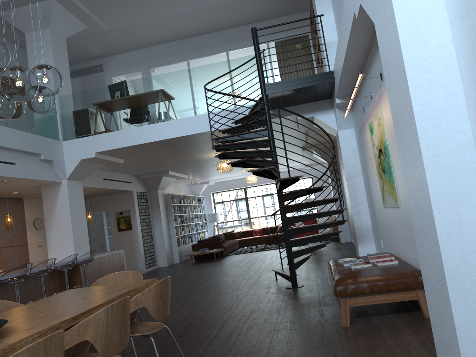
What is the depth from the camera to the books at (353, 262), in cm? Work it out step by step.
Opposite edges: (343, 264), (363, 260)
True size across the view ≈ 25.7 cm
Size in pixels = √((363 − 343)² + (264 − 260)²) = 20 px
Focal length ≈ 410 px
Depth = focal length × true size ÷ size in pixels = 410 × 25.7 ÷ 20 = 526.9 cm
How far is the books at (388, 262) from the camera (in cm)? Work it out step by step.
Opposite edges: (375, 264), (398, 261)
True size across the view ≈ 26.6 cm
Size in pixels = √((398 − 375)² + (264 − 261)²) = 23 px
Depth = focal length × true size ÷ size in pixels = 410 × 26.6 ÷ 23 = 474.2 cm
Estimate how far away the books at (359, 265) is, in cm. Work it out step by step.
Opposite edges: (350, 266), (371, 265)
True size across the view ≈ 24.3 cm
Size in pixels = √((371 − 350)² + (266 − 265)²) = 21 px
Depth = focal length × true size ÷ size in pixels = 410 × 24.3 ÷ 21 = 474.4 cm
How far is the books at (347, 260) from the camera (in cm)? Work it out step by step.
Opposite edges: (337, 260), (357, 260)
True size across the view ≈ 25.1 cm
Size in pixels = 357 − 337 = 20 px
Depth = focal length × true size ÷ size in pixels = 410 × 25.1 ÷ 20 = 514.5 cm
